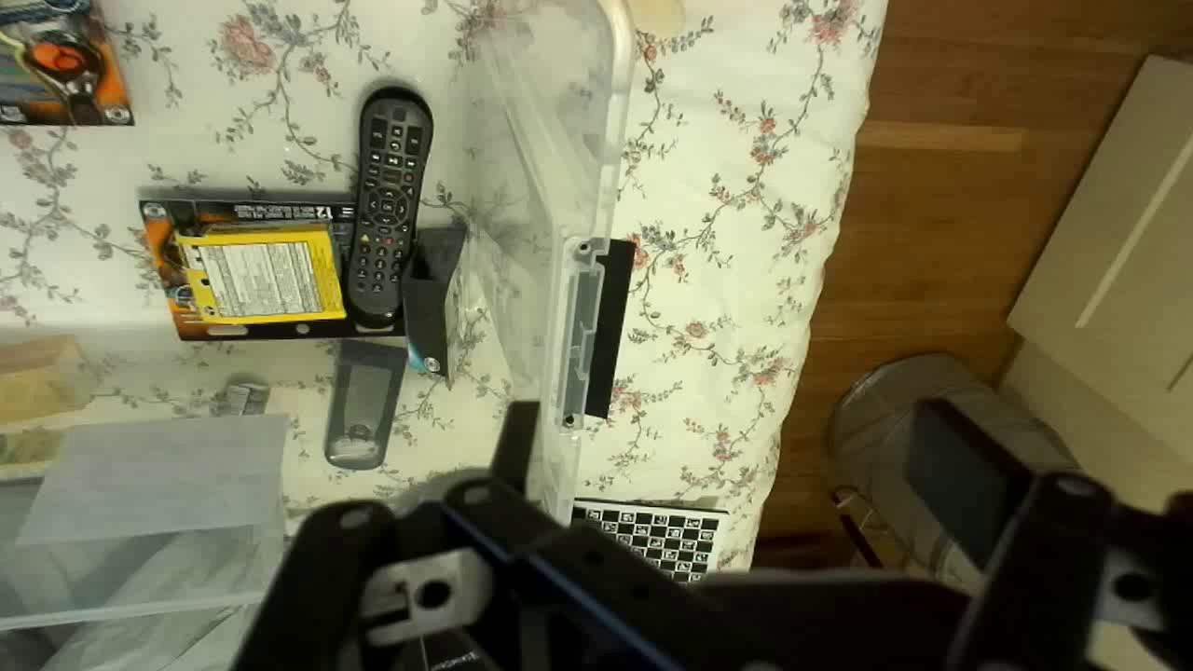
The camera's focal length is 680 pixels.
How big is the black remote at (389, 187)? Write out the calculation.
True span: about 20.0 cm
Edges: (374, 327), (400, 89)
Apparent span = sqrt((400 - 374)^2 + (327 - 89)^2) = 239 px
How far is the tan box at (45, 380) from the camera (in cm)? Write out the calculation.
True span: about 6.3 cm
Edges: (37, 341), (52, 414)
Apparent span = sqrt((52 - 37)^2 + (414 - 341)^2) = 75 px
Distance = focal length * true span / apparent span = 680 * 6.3 / 75 = 57.1 cm
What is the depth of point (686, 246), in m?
0.64
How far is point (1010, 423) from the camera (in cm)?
179.3
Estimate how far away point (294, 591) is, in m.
0.09
